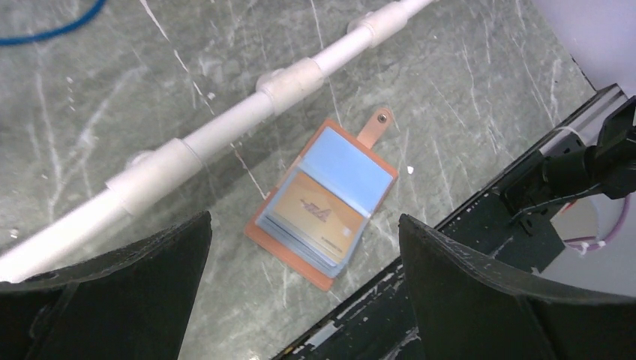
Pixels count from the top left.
> If you extend the line from the black rail located at <480, 224> through the yellowish-tan credit card located at <318, 214> beyond the yellowish-tan credit card located at <318, 214>, does it keep heading right or left horizontally?
Left
> Filling the blank in 'the yellowish-tan credit card located at <318, 214> is to the ___ of the black rail located at <480, 224>', which word makes it false, right or left?
Right
